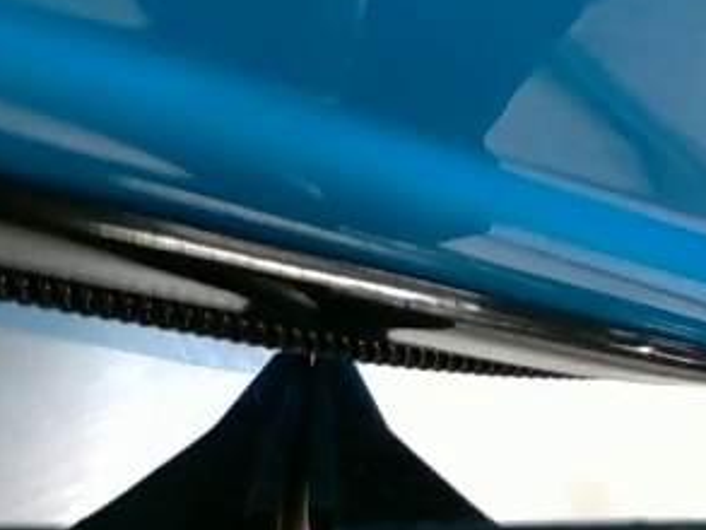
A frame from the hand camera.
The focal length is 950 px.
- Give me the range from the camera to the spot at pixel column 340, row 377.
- In this image, the depth of the spot at pixel column 340, row 377 is roughly 5.0 inches.
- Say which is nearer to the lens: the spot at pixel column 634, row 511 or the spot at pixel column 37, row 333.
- Between the spot at pixel column 634, row 511 and the spot at pixel column 37, row 333, the one more in the foreground is the spot at pixel column 37, row 333.
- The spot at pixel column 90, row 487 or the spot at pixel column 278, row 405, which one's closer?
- Of the spot at pixel column 278, row 405 and the spot at pixel column 90, row 487, the one in front from the camera's view is the spot at pixel column 278, row 405.
